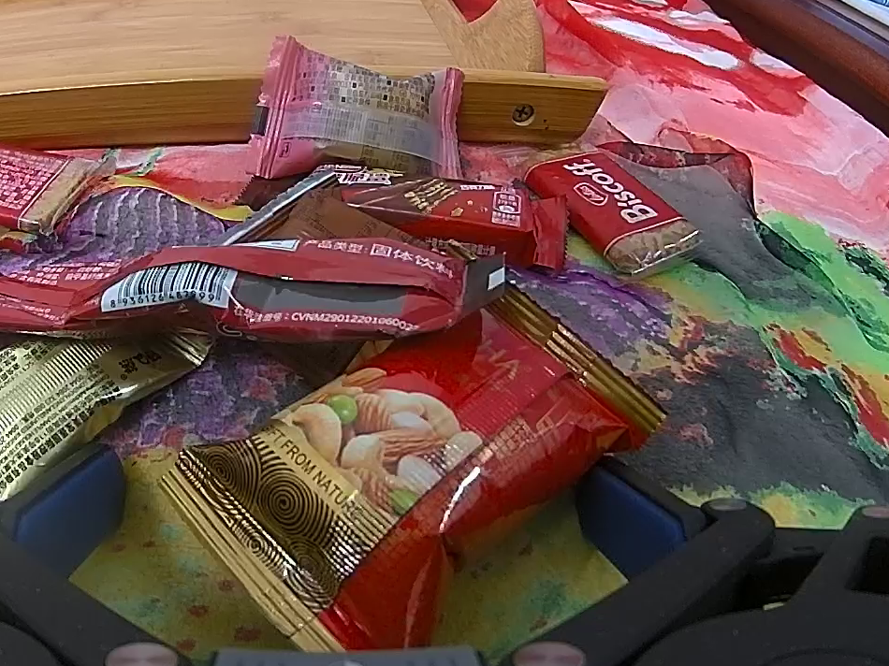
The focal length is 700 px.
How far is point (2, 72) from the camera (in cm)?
27.7
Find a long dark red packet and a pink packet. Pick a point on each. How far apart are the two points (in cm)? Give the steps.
Long dark red packet: pixel (217, 296), depth ≈ 14.0 cm
Pink packet: pixel (357, 114), depth ≈ 20.7 cm
Gap across the image ≈ 6.2 cm
Depth gap = 20.7 − 14.0 = 6.7 cm
Straight-line distance = √(gap across the image² + depth gap²) = √(6.2² + 6.7²) = 9.1 cm
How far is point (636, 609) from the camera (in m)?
0.06
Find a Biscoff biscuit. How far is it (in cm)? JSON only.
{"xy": [629, 212], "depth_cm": 20.3}
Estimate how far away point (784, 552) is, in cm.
7.2
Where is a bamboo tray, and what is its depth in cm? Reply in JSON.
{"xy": [170, 25], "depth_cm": 31.8}
